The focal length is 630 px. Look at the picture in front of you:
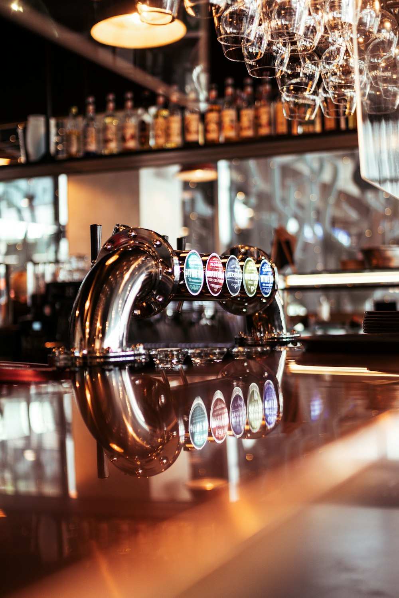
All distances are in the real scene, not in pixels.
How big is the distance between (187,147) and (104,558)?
3.23 m

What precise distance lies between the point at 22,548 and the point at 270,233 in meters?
7.15

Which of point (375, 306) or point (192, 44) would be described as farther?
point (192, 44)

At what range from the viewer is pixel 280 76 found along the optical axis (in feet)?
4.06

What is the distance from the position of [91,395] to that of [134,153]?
2.95m

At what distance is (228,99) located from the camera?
11.4ft

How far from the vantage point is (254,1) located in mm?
1172

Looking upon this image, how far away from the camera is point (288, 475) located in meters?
0.33

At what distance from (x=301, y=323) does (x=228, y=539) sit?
10.9ft

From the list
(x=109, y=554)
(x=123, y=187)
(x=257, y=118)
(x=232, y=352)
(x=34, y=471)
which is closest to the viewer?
(x=109, y=554)

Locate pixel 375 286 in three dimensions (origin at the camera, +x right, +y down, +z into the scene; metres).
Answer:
(0.85, -0.06, 3.03)

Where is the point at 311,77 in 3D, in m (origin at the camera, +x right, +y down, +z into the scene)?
(0.22, -0.44, 1.25)

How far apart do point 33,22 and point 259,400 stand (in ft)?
11.7

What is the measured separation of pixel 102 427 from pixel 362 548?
0.28 metres

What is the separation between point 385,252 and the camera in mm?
3025

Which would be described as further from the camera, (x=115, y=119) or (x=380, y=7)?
(x=115, y=119)

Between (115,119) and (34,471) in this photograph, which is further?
(115,119)

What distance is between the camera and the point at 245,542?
0.79ft

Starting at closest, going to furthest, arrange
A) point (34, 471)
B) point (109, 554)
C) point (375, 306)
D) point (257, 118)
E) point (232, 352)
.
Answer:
point (109, 554) → point (34, 471) → point (232, 352) → point (375, 306) → point (257, 118)

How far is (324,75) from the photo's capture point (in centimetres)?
133

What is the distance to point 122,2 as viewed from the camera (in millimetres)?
2410

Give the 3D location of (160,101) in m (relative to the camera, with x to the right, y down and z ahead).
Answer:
(-0.22, -1.12, 3.57)

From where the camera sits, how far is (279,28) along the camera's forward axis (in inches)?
44.9
